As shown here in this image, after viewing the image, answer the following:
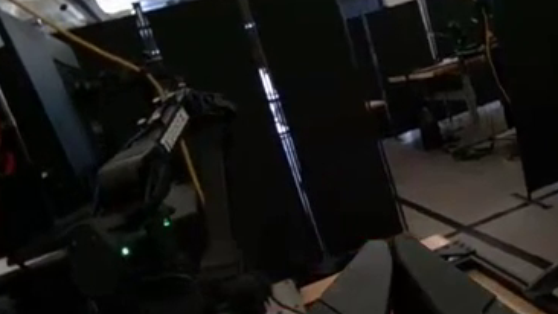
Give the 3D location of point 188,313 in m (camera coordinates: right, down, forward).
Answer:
(-0.099, 0.174, 0.563)

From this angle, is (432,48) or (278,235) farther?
(432,48)

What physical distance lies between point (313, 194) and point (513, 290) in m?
2.160

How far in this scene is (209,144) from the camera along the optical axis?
0.790 metres

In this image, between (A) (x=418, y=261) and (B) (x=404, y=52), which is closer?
(A) (x=418, y=261)

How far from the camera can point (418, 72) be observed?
4.896 meters

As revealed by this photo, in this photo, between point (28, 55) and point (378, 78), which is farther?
point (378, 78)

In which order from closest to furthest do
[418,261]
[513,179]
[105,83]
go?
[418,261] < [105,83] < [513,179]

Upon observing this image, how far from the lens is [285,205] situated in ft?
9.191

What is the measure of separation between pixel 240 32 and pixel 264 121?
1.607ft

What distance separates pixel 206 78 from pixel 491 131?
125.69 inches

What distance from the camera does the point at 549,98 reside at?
3194mm

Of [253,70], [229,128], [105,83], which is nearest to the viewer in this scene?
[229,128]

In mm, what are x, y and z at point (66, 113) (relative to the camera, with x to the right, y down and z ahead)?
(-469, -96, 1173)

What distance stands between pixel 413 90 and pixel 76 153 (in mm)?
4369

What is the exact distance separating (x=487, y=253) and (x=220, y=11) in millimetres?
1983

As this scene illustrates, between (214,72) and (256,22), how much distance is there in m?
0.363

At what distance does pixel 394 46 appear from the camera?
508.9 centimetres

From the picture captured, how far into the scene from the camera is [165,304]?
0.555m

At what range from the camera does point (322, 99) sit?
2828 millimetres

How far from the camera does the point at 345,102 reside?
2.855 m

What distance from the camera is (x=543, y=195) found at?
323.1cm

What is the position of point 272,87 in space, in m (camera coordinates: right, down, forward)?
(-0.029, -0.377, 2.760)
